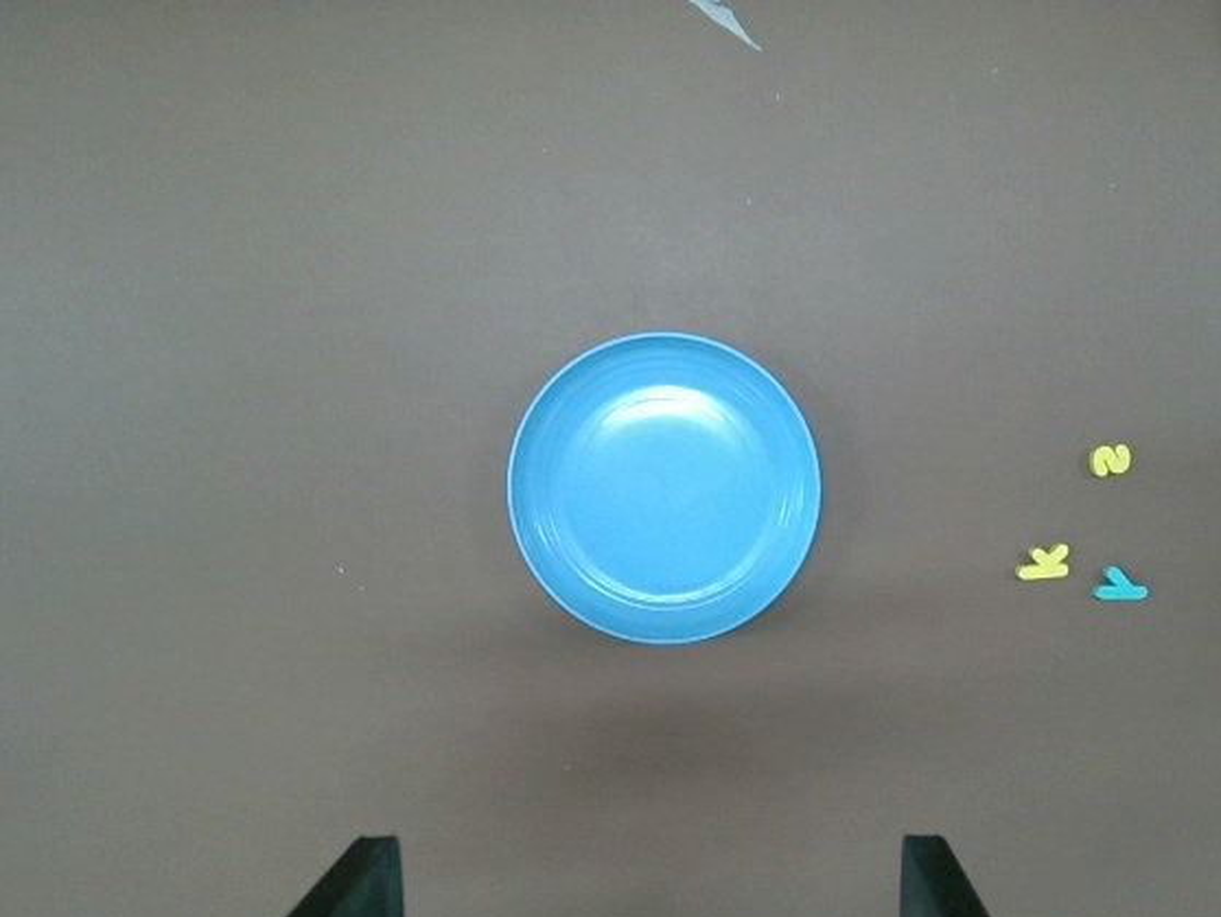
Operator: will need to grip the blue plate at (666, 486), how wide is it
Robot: 0.197 m
